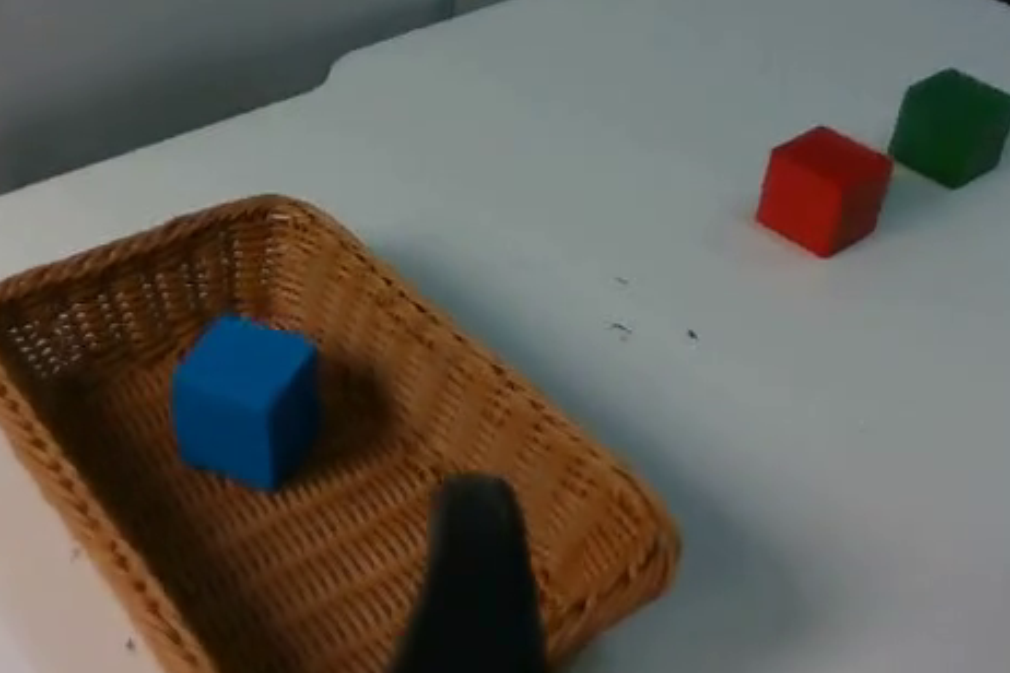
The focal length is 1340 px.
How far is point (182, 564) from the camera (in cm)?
56.2
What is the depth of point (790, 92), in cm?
92.6
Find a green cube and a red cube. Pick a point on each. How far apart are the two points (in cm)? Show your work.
Green cube: at (956, 125), depth: about 81.9 cm
Red cube: at (820, 193), depth: about 75.5 cm
Difference in the image plane: about 11.1 cm
Depth difference = 81.9 - 75.5 = 6.4 cm
Distance = sqrt(difference in the image plane^2 + depth difference^2) = sqrt(11.1^2 + 6.4^2) = 12.8 cm
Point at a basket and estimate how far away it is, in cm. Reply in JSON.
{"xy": [189, 232], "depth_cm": 66.5}
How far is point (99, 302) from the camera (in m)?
0.65
